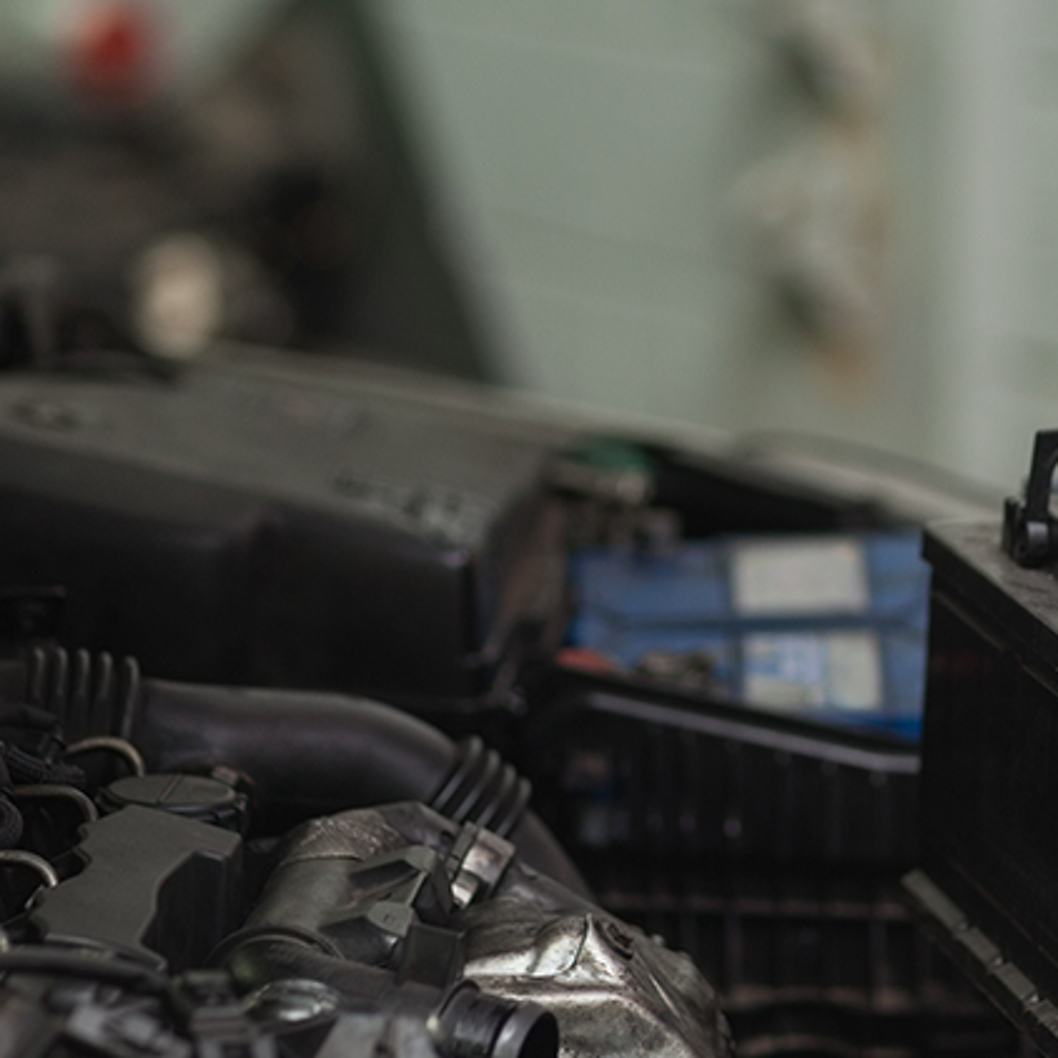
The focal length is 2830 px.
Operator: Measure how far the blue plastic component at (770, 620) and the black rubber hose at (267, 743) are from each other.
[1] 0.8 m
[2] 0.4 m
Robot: 2
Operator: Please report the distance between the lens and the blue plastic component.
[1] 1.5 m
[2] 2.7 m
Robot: 1
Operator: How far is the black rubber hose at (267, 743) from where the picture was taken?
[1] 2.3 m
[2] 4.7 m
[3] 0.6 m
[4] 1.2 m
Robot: 4
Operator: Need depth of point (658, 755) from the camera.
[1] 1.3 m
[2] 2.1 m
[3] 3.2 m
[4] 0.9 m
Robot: 1
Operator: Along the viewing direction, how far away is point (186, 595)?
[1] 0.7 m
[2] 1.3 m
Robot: 2
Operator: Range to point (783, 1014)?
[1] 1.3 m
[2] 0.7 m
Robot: 1
